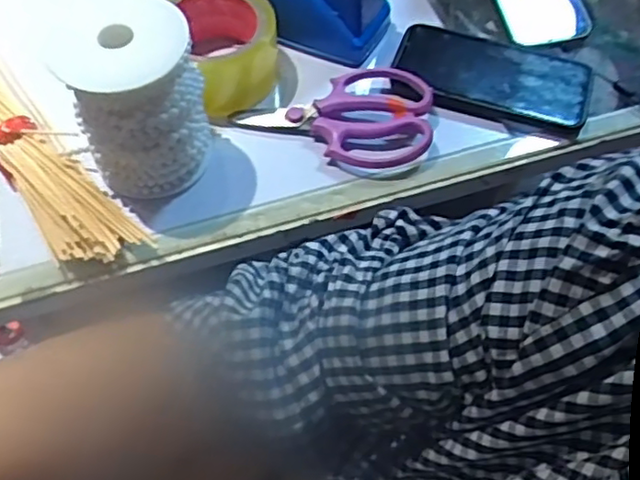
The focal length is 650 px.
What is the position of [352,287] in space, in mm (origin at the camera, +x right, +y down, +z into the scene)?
(14, 20, 276)

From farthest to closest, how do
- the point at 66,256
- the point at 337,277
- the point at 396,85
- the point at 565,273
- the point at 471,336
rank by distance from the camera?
the point at 396,85 > the point at 66,256 > the point at 337,277 > the point at 471,336 > the point at 565,273

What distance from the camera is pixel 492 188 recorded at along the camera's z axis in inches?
20.82

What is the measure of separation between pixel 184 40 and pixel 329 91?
0.137 m

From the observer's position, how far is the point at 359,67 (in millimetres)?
566

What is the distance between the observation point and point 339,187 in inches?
19.68

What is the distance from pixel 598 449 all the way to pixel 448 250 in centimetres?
9.2

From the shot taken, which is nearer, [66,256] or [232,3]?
[66,256]

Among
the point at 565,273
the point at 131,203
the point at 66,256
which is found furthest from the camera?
the point at 131,203

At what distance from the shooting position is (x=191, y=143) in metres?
0.478

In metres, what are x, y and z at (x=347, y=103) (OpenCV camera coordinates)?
(0.022, -0.110, 0.523)

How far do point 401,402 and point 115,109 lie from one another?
10.64 inches

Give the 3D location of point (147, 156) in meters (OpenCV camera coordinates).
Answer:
(-0.120, -0.058, 0.453)

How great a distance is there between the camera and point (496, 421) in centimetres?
25.5

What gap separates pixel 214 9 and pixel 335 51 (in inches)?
4.26

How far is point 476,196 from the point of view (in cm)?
53.5

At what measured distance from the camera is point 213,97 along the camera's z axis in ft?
1.696

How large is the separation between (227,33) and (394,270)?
0.375 meters

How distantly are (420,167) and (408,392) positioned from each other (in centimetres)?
27.2

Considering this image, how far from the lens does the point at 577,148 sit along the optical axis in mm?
526

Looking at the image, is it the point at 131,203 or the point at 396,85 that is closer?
the point at 131,203

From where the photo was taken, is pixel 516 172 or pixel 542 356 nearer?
pixel 542 356

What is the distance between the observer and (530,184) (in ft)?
1.792
